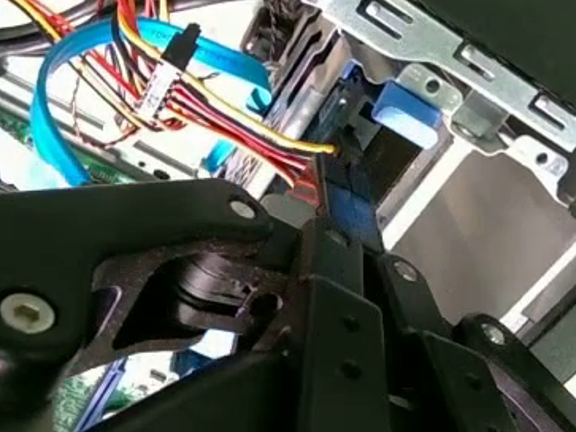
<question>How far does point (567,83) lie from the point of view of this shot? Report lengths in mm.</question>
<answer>138 mm</answer>
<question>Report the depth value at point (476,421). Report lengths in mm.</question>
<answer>85 mm</answer>
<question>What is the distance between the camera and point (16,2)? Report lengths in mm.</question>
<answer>229 mm</answer>
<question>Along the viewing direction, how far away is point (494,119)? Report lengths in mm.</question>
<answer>166 mm</answer>
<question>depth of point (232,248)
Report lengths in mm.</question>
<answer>110 mm</answer>
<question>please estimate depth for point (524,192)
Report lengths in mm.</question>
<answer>231 mm</answer>
